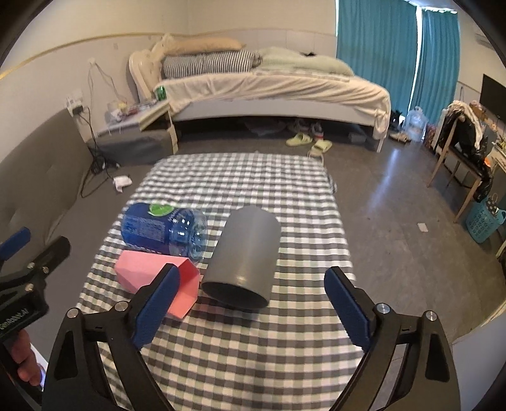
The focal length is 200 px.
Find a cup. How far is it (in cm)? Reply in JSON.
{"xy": [245, 258], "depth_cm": 17.5}
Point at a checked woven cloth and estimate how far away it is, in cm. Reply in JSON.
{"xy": [253, 348], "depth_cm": 17.0}
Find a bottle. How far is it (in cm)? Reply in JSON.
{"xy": [164, 229], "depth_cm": 20.5}
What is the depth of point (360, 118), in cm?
127.2
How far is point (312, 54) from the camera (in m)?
1.903
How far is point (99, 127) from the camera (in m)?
0.933
